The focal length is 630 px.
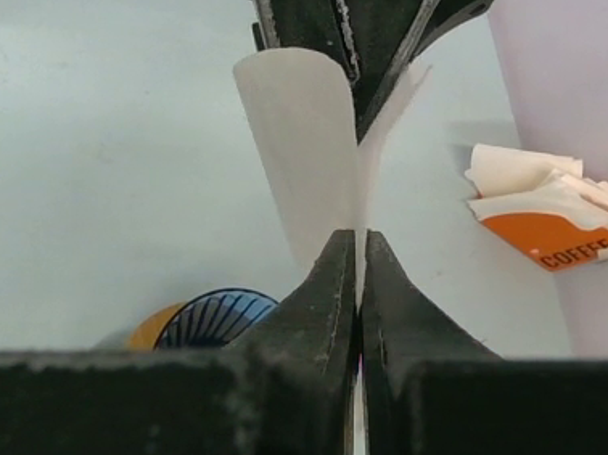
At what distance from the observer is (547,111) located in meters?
0.80

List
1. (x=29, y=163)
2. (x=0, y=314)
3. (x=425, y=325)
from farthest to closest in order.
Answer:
(x=29, y=163) → (x=0, y=314) → (x=425, y=325)

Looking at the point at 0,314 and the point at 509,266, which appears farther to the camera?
the point at 509,266

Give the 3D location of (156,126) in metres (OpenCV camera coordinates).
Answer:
(-0.132, -0.092, 0.574)

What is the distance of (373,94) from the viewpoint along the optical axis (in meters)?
0.17

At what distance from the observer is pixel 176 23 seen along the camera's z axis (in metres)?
0.61

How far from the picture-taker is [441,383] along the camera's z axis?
0.03 m

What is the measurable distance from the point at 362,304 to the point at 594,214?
0.66 metres

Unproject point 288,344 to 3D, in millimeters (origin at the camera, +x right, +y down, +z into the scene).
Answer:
(-2, 15, 84)

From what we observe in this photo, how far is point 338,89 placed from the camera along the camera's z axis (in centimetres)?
16.5

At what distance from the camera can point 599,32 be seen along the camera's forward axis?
0.73 meters

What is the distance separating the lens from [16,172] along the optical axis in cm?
50.7

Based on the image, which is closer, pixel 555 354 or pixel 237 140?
pixel 237 140

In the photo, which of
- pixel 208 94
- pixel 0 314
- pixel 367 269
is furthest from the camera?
pixel 208 94

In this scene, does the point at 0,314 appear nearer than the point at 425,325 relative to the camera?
No

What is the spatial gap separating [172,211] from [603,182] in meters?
0.49

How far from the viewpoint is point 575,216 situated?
68.0cm

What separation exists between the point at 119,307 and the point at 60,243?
6.8 centimetres

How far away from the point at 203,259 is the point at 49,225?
127 mm

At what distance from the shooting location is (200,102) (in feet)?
1.98

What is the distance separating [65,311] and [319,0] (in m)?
0.39

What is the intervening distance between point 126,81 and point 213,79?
0.09m

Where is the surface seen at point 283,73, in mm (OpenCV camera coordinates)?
(-5, -42, 169)
